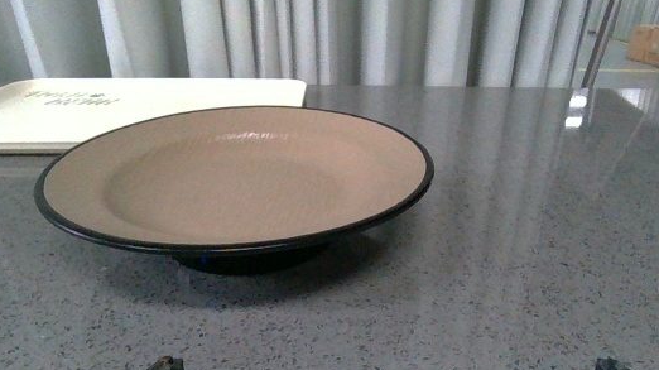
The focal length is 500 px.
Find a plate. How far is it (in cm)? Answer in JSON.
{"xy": [237, 172], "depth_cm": 35.4}
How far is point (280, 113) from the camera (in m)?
0.383
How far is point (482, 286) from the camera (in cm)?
27.1
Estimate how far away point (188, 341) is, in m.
0.228
